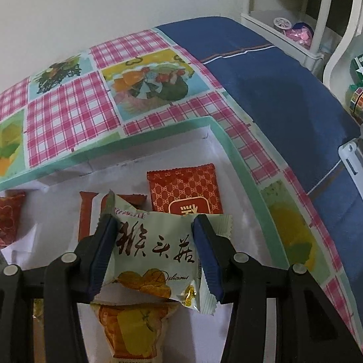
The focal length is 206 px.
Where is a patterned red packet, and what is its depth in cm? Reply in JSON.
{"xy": [183, 188], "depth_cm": 16.9}
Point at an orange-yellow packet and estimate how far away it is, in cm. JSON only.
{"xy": [131, 330], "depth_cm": 9.7}
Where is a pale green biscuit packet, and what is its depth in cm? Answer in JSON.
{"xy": [159, 256], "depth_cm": 10.4}
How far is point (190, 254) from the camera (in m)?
0.105
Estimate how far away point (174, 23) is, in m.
0.343
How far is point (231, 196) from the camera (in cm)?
16.7
